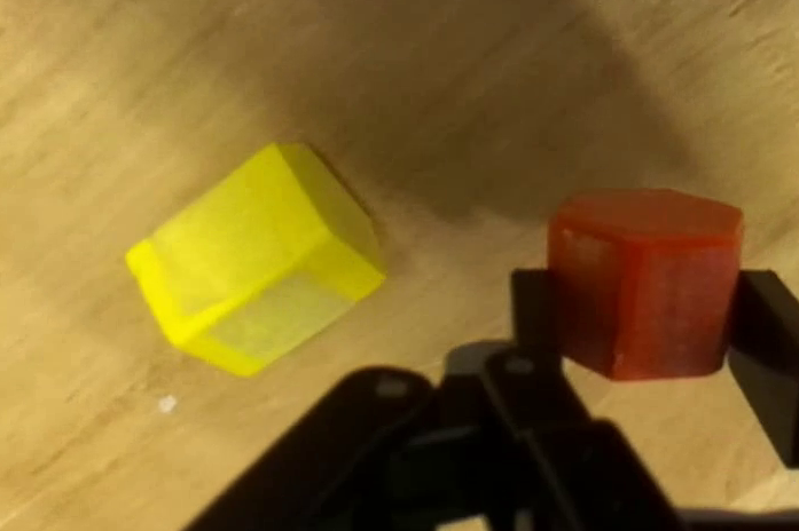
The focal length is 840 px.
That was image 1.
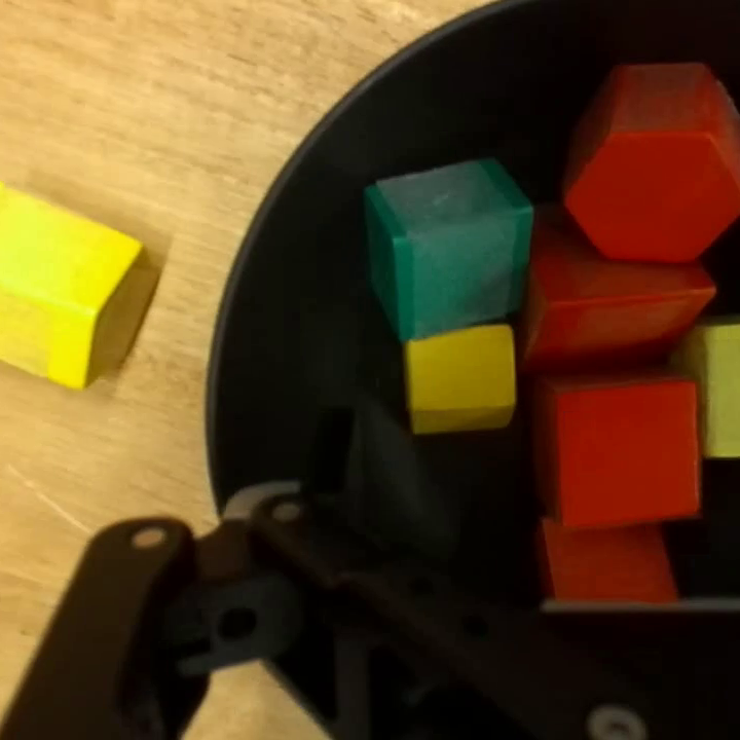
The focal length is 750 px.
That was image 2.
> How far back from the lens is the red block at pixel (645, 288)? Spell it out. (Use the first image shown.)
fifteen centimetres
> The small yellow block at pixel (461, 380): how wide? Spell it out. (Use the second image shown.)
three centimetres
